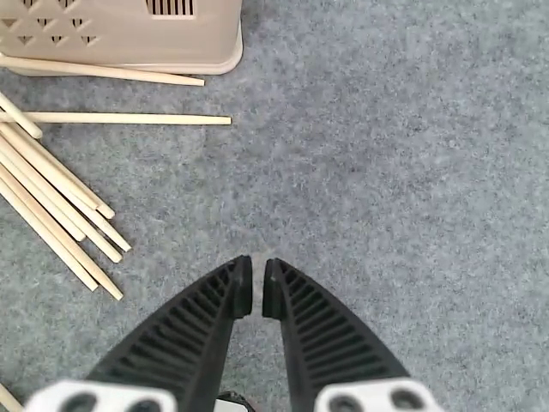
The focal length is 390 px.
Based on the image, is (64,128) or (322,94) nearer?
(64,128)

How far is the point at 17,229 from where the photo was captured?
220 mm

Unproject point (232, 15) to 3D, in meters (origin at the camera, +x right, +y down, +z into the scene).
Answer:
(-0.027, -0.102, 0.207)

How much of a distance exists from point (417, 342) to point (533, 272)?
9.9 cm

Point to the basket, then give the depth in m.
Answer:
(129,34), 0.205 m

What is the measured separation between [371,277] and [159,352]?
0.602ft

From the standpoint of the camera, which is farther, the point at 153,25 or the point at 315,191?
the point at 315,191

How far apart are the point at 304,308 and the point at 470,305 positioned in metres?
0.20

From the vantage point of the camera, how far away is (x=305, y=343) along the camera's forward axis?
93mm

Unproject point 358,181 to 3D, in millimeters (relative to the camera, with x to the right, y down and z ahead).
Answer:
(50, -16, 256)

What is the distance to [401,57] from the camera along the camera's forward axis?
0.27m

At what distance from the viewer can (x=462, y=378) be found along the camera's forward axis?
0.822ft

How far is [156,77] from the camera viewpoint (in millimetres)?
239

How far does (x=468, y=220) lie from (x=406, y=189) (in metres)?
0.05

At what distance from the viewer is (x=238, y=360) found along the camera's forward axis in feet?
0.75

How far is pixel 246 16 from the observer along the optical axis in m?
0.26

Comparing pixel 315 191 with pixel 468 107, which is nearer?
pixel 315 191

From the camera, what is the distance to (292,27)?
0.862 ft
